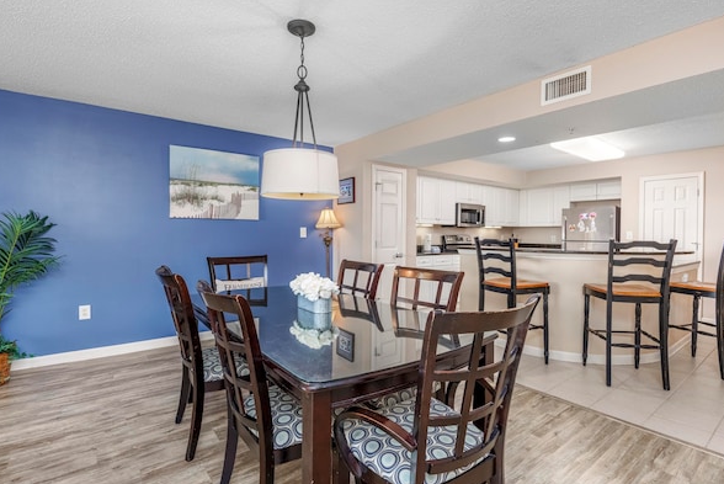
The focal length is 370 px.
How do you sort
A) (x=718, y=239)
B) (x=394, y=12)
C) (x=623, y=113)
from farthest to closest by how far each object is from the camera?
(x=718, y=239), (x=623, y=113), (x=394, y=12)

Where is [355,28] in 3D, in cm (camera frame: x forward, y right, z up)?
(210, -4, 122)

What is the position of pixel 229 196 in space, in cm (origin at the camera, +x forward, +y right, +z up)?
(405, -144, 50)

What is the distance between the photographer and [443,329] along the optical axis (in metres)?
0.94

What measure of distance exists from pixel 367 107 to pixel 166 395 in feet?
9.21

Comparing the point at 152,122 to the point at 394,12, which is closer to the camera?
the point at 394,12

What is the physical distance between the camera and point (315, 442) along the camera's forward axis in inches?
43.4

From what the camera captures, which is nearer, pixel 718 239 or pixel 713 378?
pixel 713 378

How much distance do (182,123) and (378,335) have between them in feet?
10.8

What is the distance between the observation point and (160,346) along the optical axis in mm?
3708

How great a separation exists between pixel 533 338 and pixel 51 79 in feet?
14.9

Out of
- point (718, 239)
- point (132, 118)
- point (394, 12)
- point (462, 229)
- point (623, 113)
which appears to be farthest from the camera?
point (462, 229)

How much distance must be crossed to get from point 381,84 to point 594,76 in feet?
4.78

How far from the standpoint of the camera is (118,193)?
11.4 feet

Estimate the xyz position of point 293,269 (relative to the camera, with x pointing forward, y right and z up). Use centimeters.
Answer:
(450, -83, -33)

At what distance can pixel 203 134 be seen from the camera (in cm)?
391

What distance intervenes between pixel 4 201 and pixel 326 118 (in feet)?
9.13

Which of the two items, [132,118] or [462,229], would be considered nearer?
[132,118]

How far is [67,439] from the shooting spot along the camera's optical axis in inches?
82.0

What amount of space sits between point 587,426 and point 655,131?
3.32 meters

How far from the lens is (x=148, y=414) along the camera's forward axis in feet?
7.69

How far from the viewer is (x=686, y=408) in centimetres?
235

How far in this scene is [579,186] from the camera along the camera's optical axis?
595 centimetres
